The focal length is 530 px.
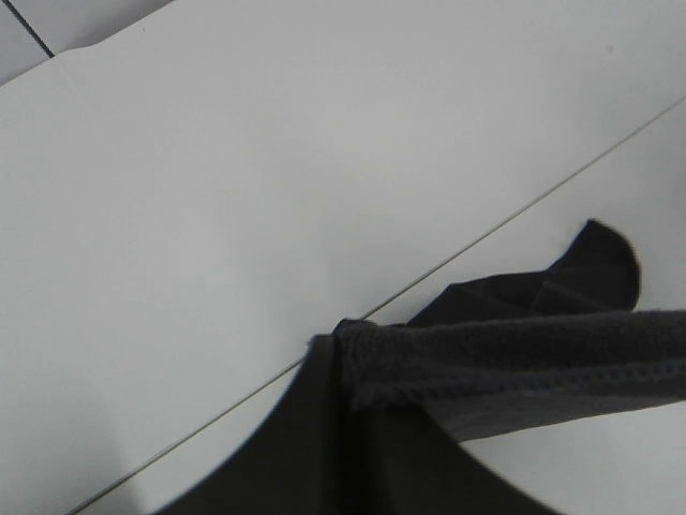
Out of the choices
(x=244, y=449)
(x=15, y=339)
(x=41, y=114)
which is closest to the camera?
(x=244, y=449)

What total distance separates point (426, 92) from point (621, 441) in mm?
406

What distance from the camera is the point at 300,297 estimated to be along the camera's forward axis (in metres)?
0.524

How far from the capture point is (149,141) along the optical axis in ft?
2.179

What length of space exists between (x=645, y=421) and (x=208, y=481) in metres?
0.454

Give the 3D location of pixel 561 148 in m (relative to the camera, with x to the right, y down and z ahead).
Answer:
(0.229, -0.089, 0.554)

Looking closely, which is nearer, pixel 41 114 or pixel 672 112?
pixel 672 112

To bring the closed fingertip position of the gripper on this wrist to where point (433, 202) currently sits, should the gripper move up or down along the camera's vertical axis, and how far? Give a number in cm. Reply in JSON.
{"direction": "up", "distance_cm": 6.5}

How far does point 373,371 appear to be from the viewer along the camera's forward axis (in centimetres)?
9.7

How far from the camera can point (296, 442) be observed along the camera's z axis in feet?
0.247

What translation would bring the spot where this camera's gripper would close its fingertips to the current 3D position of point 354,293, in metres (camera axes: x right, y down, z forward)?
(0.013, 0.026, 0.396)

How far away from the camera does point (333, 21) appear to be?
0.714m

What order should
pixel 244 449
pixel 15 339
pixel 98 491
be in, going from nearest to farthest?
1. pixel 244 449
2. pixel 98 491
3. pixel 15 339

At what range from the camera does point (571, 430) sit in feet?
1.400

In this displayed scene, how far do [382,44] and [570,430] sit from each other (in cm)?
48.7

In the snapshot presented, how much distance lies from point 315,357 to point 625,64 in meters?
0.619

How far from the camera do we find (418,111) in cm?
61.3

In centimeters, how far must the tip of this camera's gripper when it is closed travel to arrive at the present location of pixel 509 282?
40.6

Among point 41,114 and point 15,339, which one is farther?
point 41,114

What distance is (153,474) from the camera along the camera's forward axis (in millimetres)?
466

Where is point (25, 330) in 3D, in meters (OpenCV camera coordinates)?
(-0.330, 0.101, 0.558)

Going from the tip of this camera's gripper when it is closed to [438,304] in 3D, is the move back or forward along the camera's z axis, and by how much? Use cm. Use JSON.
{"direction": "forward", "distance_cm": 37.4}

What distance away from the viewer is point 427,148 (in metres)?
0.586

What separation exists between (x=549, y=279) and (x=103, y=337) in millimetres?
439

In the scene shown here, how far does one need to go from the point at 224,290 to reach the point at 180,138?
22.4 centimetres

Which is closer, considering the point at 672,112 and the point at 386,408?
the point at 386,408

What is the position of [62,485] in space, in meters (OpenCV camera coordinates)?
(-0.247, 0.223, 0.473)
